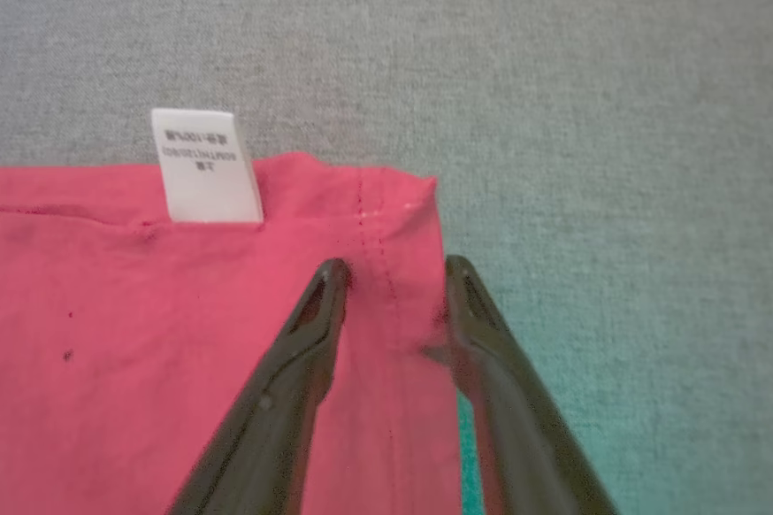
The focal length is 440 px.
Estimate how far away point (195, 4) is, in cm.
16.5
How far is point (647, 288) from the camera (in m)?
0.129
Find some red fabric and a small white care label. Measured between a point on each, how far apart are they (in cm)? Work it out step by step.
Red fabric: pixel (49, 323), depth ≈ 11.5 cm
Small white care label: pixel (202, 157), depth ≈ 11.0 cm
Difference in the image plane ≈ 6.1 cm
Depth difference = 11.5 - 11.0 = 0.5 cm
Distance = √(difference in the image plane² + depth difference²) = √(6.1² + 0.5²) = 6.1 cm
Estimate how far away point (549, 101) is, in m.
0.149
